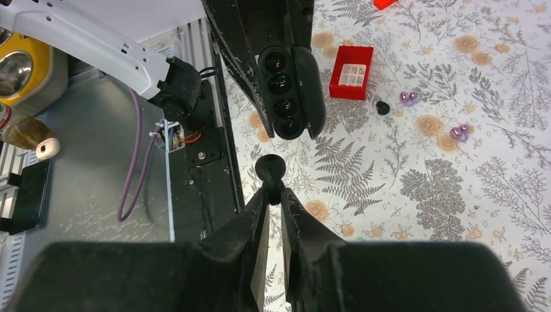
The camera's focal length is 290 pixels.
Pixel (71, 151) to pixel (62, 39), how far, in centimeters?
37.2 cm
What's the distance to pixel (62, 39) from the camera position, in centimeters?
It's 37.1 cm away.
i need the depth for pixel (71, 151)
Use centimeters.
Somewhere near 65.5 cm.
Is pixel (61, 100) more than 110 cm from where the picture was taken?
Nope
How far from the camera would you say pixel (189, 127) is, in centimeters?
Its depth is about 55.8 cm.
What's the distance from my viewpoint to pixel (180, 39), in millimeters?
About 713 mm.
